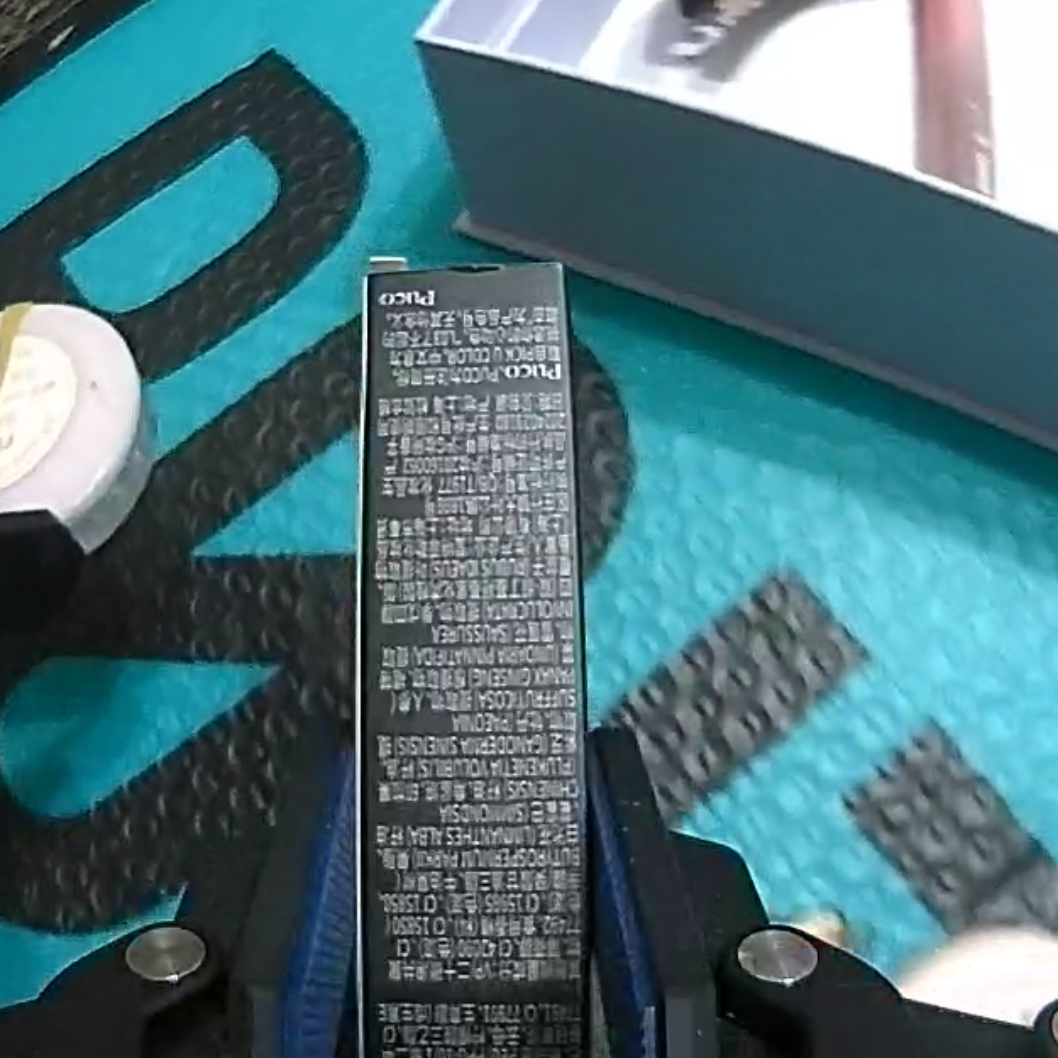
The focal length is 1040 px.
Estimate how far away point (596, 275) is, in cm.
21.6
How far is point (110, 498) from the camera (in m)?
0.147
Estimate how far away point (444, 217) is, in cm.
23.3
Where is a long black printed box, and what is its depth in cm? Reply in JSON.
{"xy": [478, 679], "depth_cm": 11.1}
